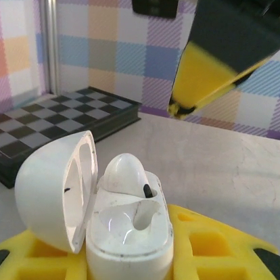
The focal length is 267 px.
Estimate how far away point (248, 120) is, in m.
0.703
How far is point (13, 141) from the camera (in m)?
0.455
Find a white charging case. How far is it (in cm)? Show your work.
Location: (128, 242)
Edge pixels: (31, 155), (171, 265)
Size in the image = √((171 - 31)² + (265 - 155)²) = 178 px
Physical size ≈ 4.0 cm
Distance = focal length · physical size / size in the image = 267 · 4.0 / 178 = 6.0 cm
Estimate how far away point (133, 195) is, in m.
0.073
